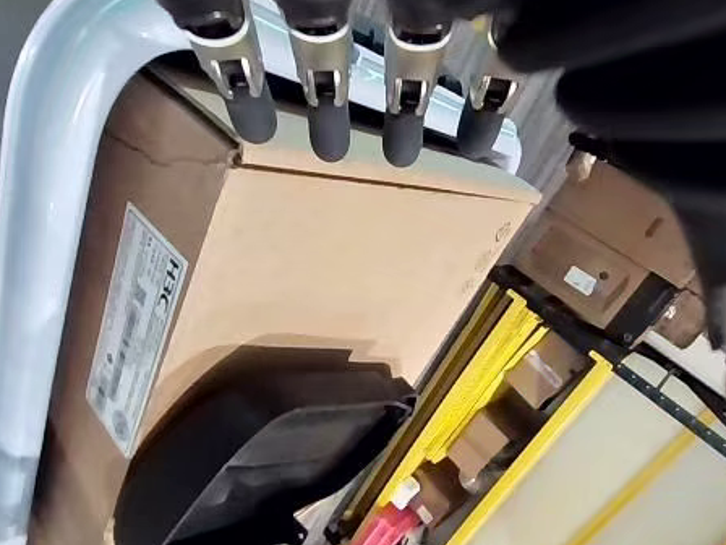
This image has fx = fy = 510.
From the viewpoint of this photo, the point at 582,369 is 1650 millimeters away.
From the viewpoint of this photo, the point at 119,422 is 257 millimeters away.
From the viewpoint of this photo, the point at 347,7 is 95 millimeters away.
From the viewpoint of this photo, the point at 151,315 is 233 millimeters away.
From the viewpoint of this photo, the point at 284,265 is 258 millimeters away.
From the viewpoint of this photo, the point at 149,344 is 236 millimeters away.
